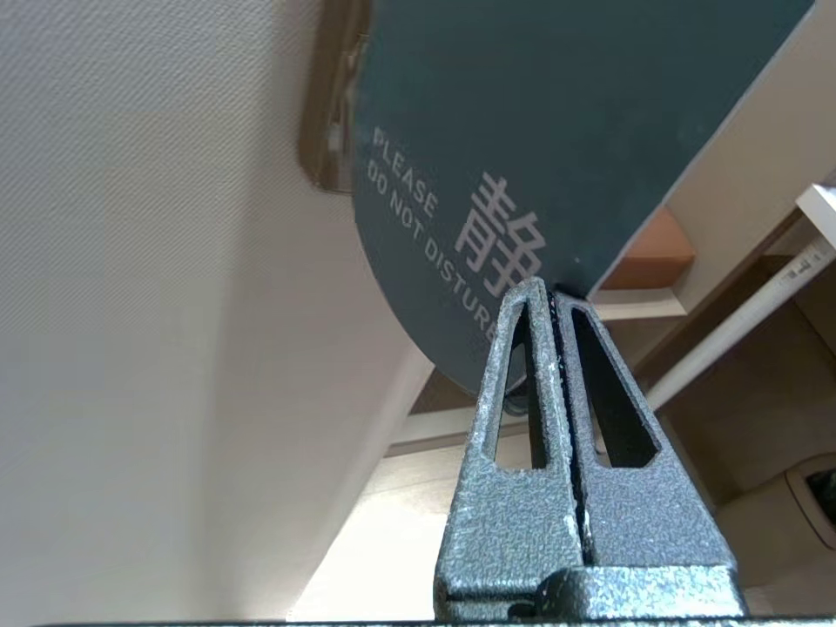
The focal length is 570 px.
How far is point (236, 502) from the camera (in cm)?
44.0
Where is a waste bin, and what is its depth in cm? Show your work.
Pixel: (813, 512)
Endpoints: (785, 471), (819, 555)
Apparent size = √((819 - 785)² + (555 - 471)²) = 91 px
Physical size ≈ 16.1 cm
Depth = focal length × physical size / apparent size = 570 × 16.1 / 91 = 100.8 cm
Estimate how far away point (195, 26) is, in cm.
16.6
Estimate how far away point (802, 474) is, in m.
1.06
